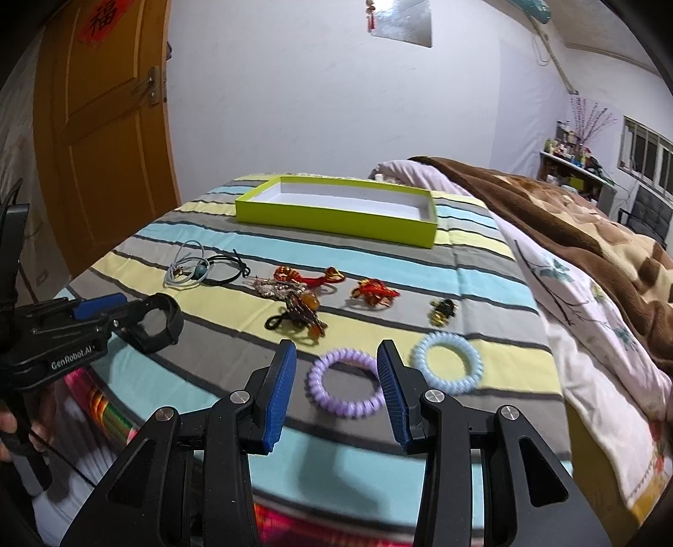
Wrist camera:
1. Please determine whether point (x=236, y=357) is closer to the camera than point (x=487, y=428).
(A) Yes
(B) No
B
2. what is distance between point (x=226, y=136) and point (x=366, y=228)
(A) 9848 mm
(B) 4945 mm
(C) 2483 mm
(D) 1247 mm
D
3. Need depth of point (x=318, y=460) from the camera.
(A) 61 mm
(B) 33 mm
(C) 116 mm
C
4. I want to know how far point (x=271, y=325) is from the camera.
(A) 1528 mm
(B) 776 mm
(C) 200 mm
(D) 394 mm
C
5. How far away does point (x=417, y=437) sit from the point where this was shot?
(A) 183 mm
(B) 129 mm
(C) 90 mm
(D) 64 mm
D
6. Report the depth value at point (x=366, y=228).
(A) 309 mm
(B) 30 mm
(C) 65 mm
(D) 142 mm
A
7. how far point (x=271, y=325) from point (x=236, y=357)
(A) 40 mm
(B) 193 mm
(C) 88 mm
A
8. how far is it point (x=487, y=428) to point (x=417, y=437)
(A) 52 mm
(B) 5 mm
(C) 24 mm
(D) 11 mm
C
